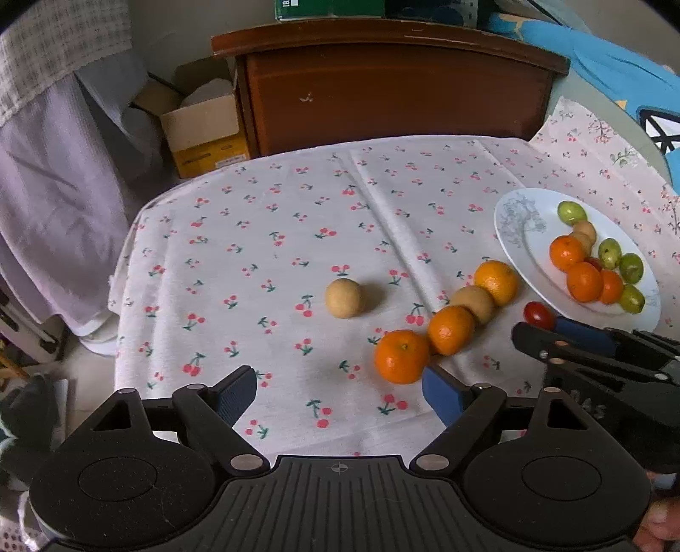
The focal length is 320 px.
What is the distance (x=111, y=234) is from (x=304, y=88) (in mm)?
365

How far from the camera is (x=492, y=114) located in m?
0.37

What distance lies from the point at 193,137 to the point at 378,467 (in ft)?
1.70

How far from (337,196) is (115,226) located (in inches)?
14.28

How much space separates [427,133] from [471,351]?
1.062 ft

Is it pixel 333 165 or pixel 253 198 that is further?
pixel 333 165

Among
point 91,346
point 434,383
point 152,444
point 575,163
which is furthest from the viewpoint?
point 91,346

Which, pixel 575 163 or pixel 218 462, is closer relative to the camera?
pixel 218 462

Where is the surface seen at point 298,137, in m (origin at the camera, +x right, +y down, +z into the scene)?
(-0.051, -0.193, 0.356)

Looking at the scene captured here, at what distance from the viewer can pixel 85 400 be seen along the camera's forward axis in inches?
19.10

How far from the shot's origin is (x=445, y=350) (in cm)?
18.3

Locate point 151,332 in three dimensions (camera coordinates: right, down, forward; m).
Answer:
(-0.142, 0.029, 0.207)

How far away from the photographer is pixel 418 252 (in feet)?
0.83

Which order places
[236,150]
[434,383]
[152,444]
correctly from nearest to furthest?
[152,444] < [434,383] < [236,150]

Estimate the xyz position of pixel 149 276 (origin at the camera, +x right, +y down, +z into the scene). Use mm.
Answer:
(-169, -15, 243)

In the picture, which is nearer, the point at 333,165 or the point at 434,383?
the point at 434,383

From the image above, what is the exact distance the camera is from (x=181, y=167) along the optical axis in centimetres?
46.2

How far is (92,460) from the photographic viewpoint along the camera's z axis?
0.156 feet

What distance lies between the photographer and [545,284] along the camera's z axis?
217 millimetres

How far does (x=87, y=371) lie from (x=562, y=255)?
0.84 metres

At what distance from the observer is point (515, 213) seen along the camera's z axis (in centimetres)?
27.2

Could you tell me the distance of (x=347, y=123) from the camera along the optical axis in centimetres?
35.5

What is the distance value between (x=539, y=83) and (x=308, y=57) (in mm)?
347
